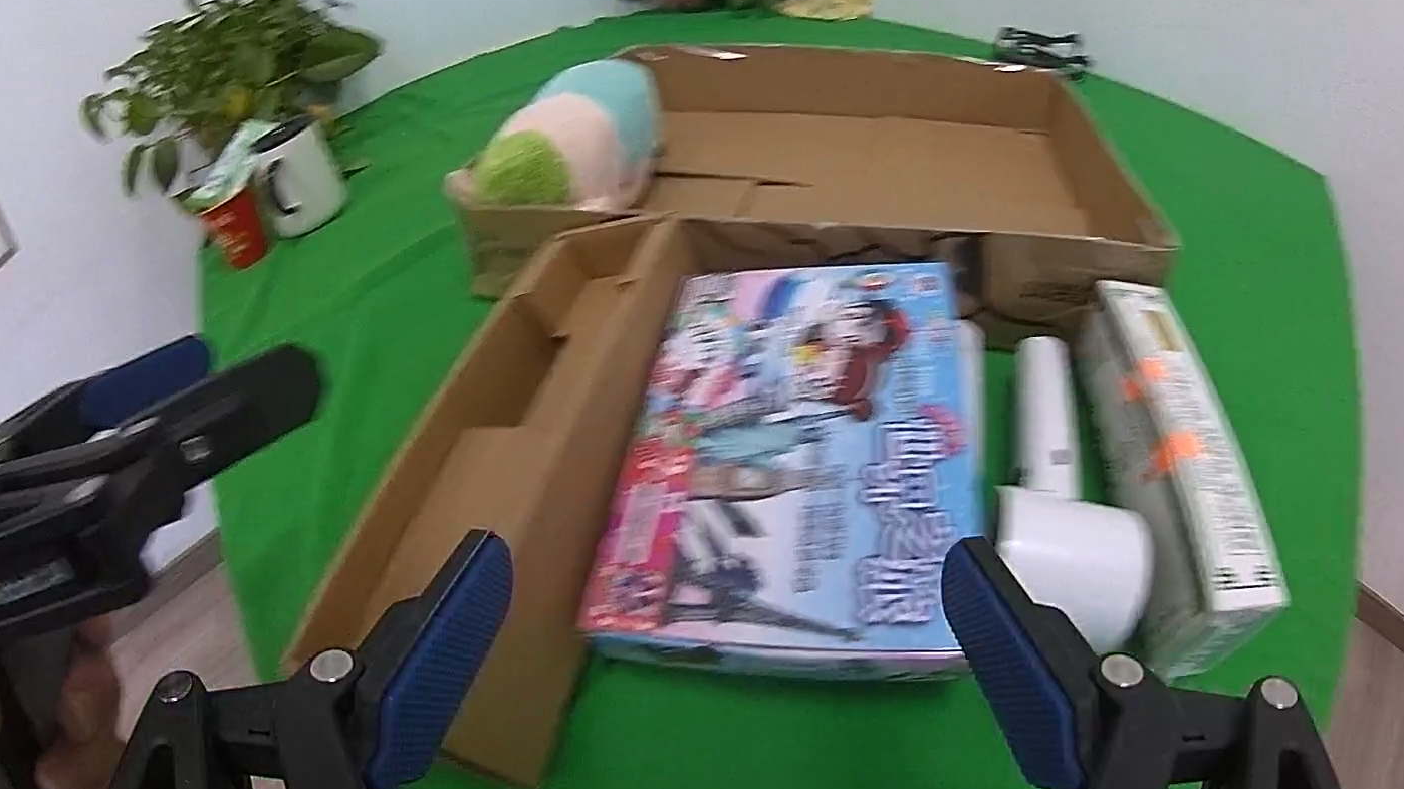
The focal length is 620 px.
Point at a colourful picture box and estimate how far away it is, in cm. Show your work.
Location: (801, 456)
Endpoints: (633, 440), (976, 477)
Apparent span = √((976 - 633)² + (477 - 440)²) = 345 px
Actual span ≈ 12.5 cm
Depth = focal length × actual span / apparent span = 620 × 12.5 / 345 = 22.5 cm
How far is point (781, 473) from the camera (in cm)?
20.8
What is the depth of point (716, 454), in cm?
21.9
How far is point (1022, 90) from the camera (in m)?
0.50
